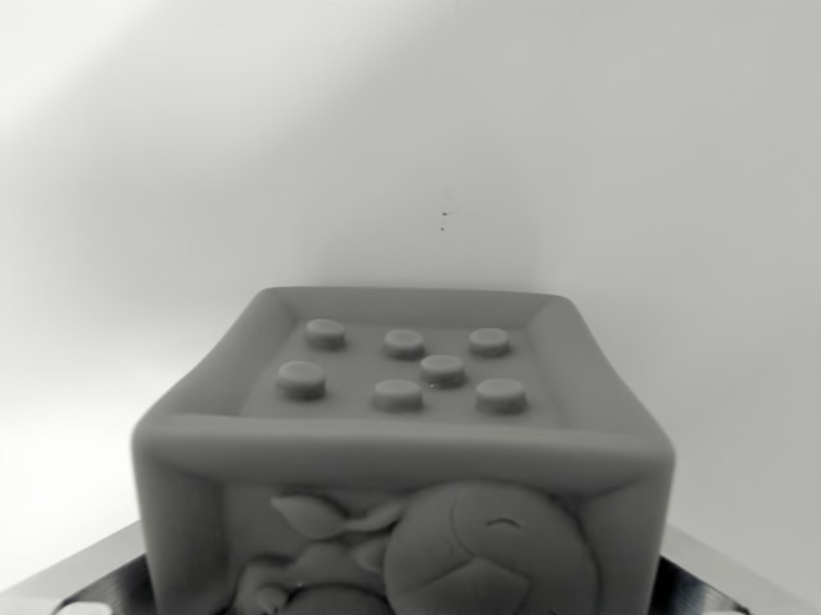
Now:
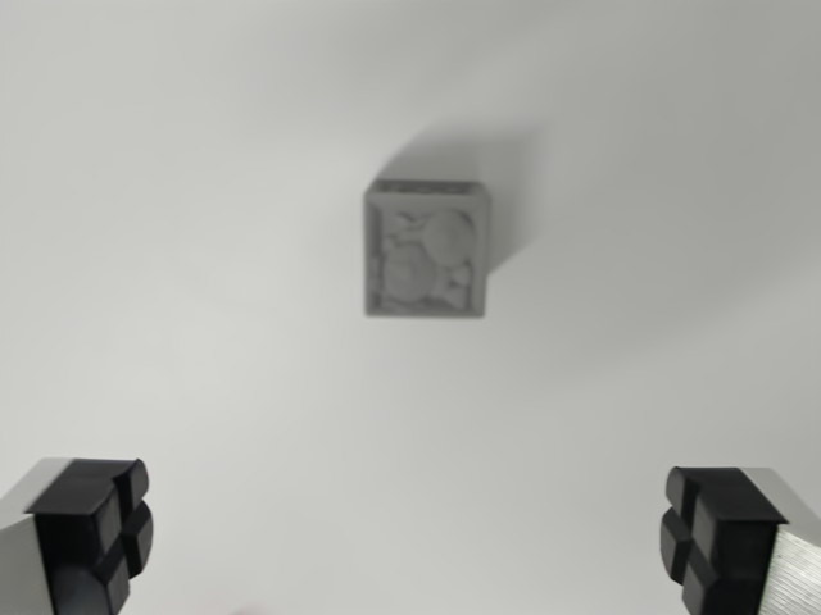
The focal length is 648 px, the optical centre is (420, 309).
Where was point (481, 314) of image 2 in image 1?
out of view
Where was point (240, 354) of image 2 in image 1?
out of view
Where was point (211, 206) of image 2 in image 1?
out of view
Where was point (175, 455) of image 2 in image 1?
out of view
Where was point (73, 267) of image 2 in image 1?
out of view
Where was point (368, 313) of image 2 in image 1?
out of view
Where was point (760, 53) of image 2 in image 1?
out of view
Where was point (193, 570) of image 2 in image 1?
out of view
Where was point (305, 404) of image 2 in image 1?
out of view
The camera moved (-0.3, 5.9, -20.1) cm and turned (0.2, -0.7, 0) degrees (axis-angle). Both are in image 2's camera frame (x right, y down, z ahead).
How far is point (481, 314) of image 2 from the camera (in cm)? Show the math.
Same point in image 1: out of view, so can't triangulate
Depth by eye ≈ 28.6 cm
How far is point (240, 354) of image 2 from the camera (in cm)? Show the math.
Same point in image 1: out of view, so can't triangulate
Depth by eye ≈ 35.2 cm
